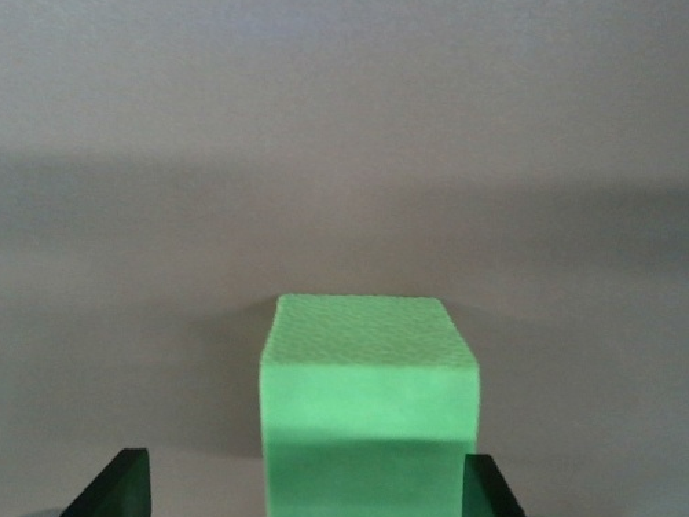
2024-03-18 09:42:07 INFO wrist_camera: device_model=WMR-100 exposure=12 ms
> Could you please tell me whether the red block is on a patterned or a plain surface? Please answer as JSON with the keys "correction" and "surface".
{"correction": "The block is green, not red.", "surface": "plain"}
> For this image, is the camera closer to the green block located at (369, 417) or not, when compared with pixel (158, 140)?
yes
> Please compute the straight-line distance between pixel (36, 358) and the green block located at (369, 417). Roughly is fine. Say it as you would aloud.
one hundred forty millimetres
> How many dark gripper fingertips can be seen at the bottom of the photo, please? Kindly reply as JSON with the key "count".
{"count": 2}
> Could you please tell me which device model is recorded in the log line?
The device model recorded in the log line is WMR-100.
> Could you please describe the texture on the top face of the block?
Fine, bumpy, grainy texture
